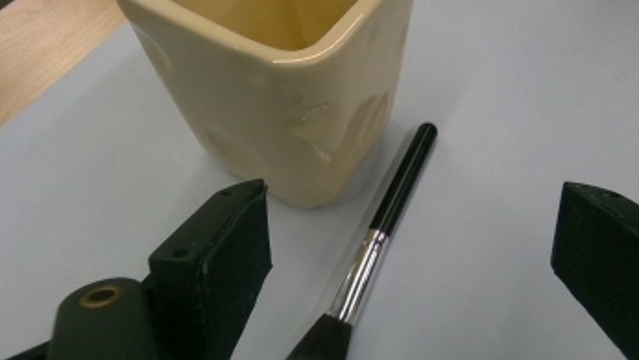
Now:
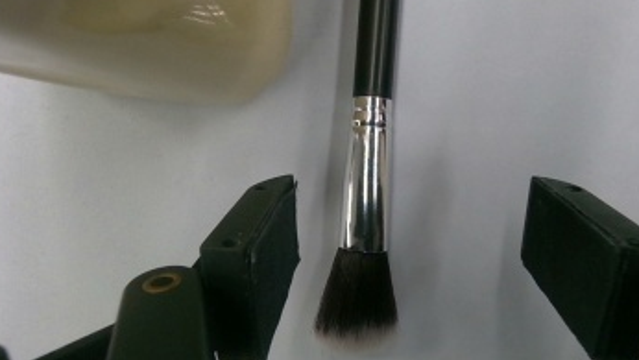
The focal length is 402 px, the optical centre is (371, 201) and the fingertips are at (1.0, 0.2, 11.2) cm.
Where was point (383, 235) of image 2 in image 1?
[355, 314]
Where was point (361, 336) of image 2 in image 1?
out of view
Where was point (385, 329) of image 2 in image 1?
out of view
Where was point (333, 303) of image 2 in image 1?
[303, 345]
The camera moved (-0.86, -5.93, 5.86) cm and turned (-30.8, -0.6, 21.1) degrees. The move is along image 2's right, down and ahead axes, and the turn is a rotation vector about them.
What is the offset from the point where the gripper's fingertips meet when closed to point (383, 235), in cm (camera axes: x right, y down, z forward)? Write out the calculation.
In image 1: (355, 314)
Lens distortion: small
With the camera's turn undone = (355, 314) rotated by (30.8, 0.6, -21.1) degrees = (361, 95)
Shift in y = 95 − 235 = -140 px
Pixels from centre = 95 − 201 = -106 px
Depth = (focal length × move down − pixels from centre × move ahead) ÷ shift = (402 × (-5.93) − (-106) × 5.86) ÷ (-140) = (-2383.86 − (-621.16)) ÷ (-140) = -1762.7 ÷ (-140) = 12.6 cm
Right of the camera = (x − centre x) × depth ÷ focal length = (383 − 371) × 12.6 ÷ 402 = 0.4 cm
Down from the camera = (y − centre y) × depth ÷ focal length = (235 − 201) × 12.6 ÷ 402 = 1.1 cm
Offset = (right, down, depth) − fingertips = (0.4, 1.1, 12.6) − (1.0, 0.2, 11.2) = (-0.6, 0.9, 1.4) cm
Would the fingertips close on that exact spot? maybe
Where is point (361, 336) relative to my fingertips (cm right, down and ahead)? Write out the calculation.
In image 1: out of view, so can't triangulate
Depth by eye ≈ 12.2 cm
Right of the camera = (x − centre x) × depth ÷ focal length = (361 − 371) × 12.2 ÷ 402 = -0.3 cm
Down from the camera = (y − centre y) × depth ÷ focal length = (336 − 201) × 12.2 ÷ 402 = 4.1 cm
Offset = (right, down, depth) − fingertips = (-0.3, 4.1, 12.2) − (1.0, 0.2, 11.2) = (-1.3, 3.9, 1.0) cm
Would the fingertips close on that exact spot? no
